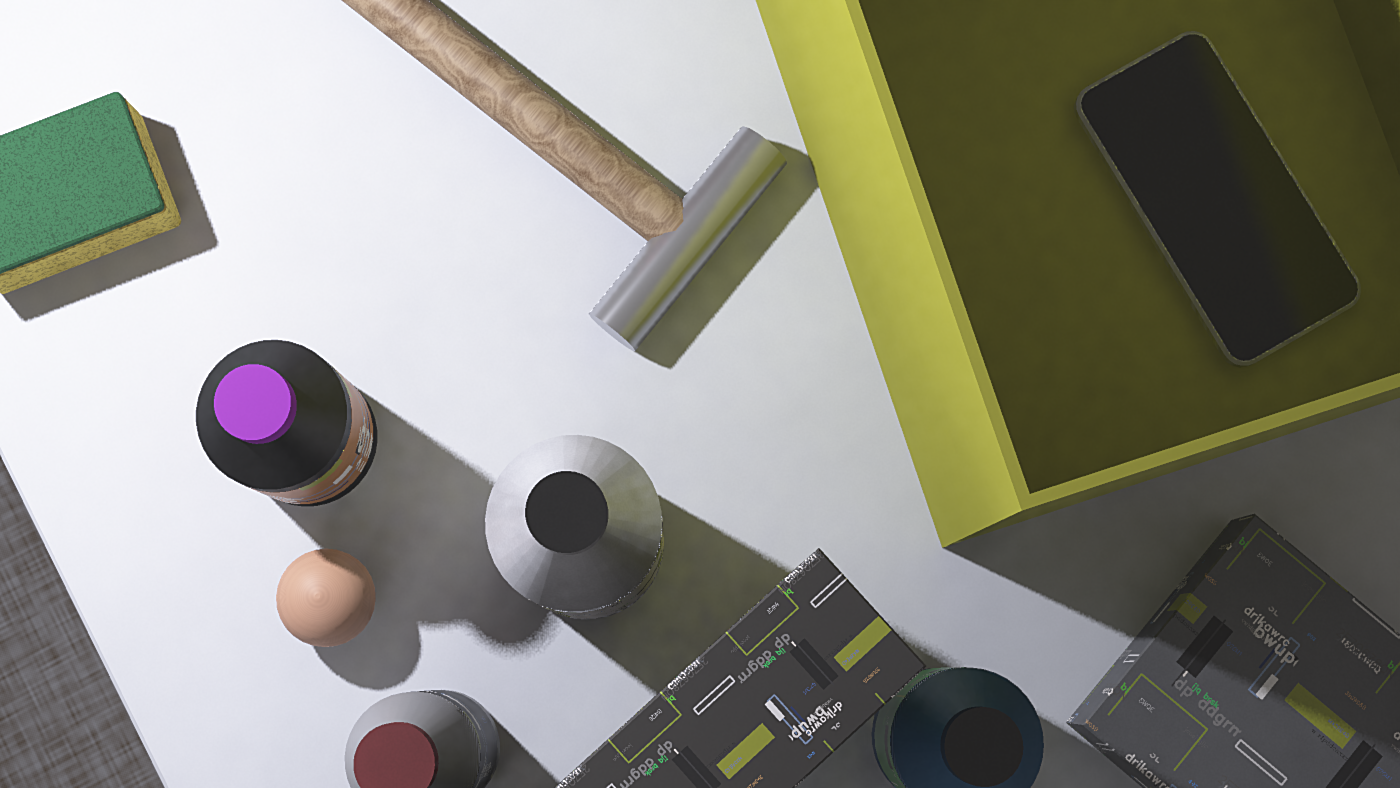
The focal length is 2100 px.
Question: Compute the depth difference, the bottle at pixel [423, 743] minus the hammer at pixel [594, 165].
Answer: around -0.165 m

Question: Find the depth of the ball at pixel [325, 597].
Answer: around 0.895 m

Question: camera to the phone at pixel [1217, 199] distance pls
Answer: around 0.954 m

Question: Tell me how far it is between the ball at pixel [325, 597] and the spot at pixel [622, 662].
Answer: around 0.135 m

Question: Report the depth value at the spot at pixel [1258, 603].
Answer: around 0.902 m

